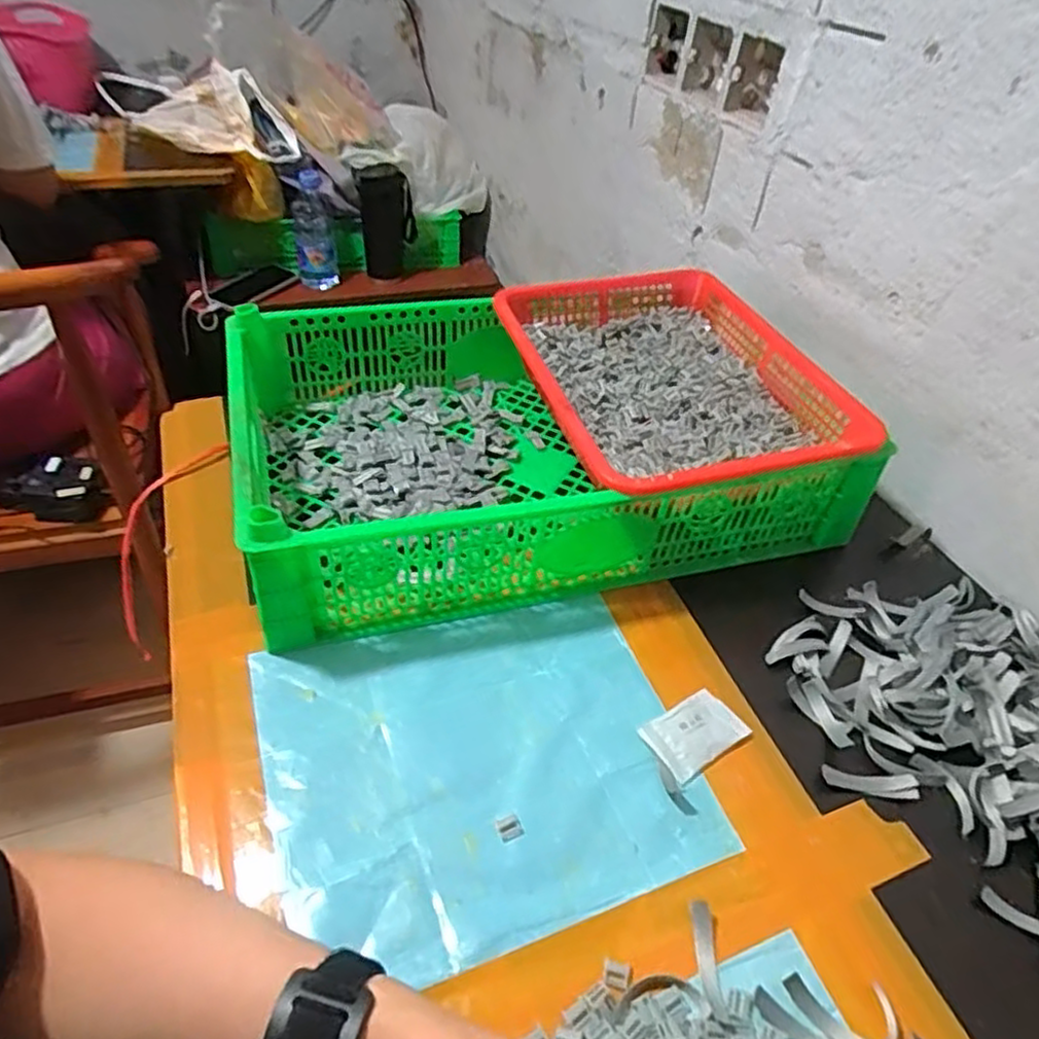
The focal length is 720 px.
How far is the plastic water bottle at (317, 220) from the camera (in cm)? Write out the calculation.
Edges: (301, 165), (322, 291)
Real size ≈ 22.6 cm
Size in the image = √((322 − 301)² + (291 − 165)²) = 128 px
Distance from the camera = focal length × real size / size in the image = 720 × 22.6 / 128 = 127.1 cm
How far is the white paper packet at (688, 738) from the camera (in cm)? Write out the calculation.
Edges: (663, 772), (736, 715)
Real size ≈ 5.7 cm
Size in the image = √((736 − 663)² + (772 − 715)²) = 93 px
Distance from the camera = focal length × real size / size in the image = 720 × 5.7 / 93 = 44.1 cm
